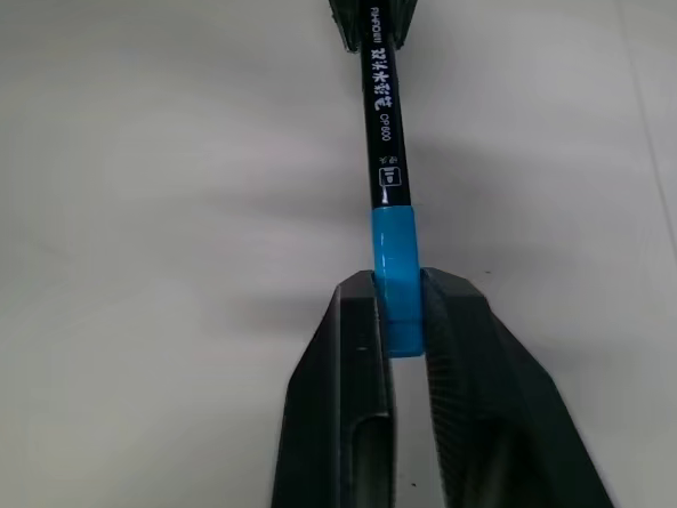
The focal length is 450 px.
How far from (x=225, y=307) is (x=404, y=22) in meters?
0.105

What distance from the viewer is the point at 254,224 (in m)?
0.168

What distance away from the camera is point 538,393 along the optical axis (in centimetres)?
6.5

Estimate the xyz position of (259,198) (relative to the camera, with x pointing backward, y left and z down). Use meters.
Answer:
(-0.171, 0.030, -0.021)

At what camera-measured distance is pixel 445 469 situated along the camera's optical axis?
0.073m

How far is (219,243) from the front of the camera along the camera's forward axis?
0.539ft

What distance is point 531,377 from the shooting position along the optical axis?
0.066m

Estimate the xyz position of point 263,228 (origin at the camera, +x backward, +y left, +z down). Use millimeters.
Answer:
(-167, 28, -9)

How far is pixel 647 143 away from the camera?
0.781ft

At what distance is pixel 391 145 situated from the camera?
0.352ft

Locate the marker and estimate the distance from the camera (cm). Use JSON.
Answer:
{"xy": [381, 99], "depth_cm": 11.3}

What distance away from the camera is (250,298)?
0.157 meters

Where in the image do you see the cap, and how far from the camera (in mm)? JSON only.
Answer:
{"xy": [394, 280], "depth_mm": 95}
